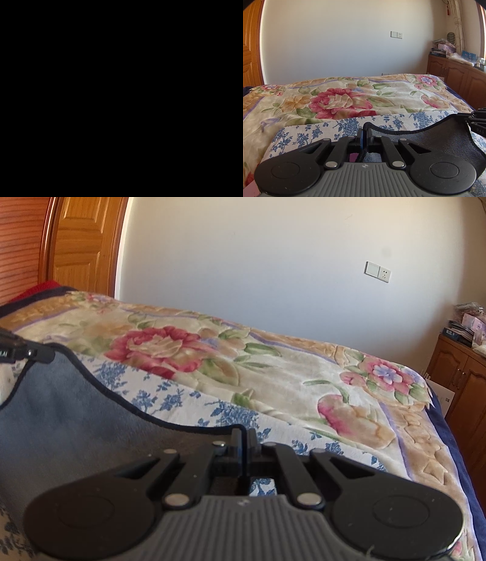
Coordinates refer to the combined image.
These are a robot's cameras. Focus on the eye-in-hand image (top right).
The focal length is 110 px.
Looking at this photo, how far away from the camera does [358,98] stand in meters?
0.490

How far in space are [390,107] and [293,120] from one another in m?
0.365

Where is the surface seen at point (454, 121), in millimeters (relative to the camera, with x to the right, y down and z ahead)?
(219, 40, 213)

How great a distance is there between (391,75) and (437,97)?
13.58 inches

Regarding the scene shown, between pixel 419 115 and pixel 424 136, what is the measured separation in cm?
14.9

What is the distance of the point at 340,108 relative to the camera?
0.413m

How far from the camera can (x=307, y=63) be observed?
1.250 metres

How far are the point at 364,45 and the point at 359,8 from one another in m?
0.518

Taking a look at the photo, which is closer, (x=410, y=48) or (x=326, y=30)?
(x=326, y=30)

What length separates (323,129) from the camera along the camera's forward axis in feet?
0.935

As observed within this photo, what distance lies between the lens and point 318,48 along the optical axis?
3.902ft

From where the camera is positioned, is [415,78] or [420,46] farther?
[420,46]

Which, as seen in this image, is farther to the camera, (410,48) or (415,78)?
(410,48)

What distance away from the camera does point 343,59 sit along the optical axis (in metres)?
1.331

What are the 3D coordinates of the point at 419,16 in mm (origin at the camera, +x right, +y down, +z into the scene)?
(791, -1309, 1141)

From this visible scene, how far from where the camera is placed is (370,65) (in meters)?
1.428

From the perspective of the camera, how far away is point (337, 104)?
0.453 metres
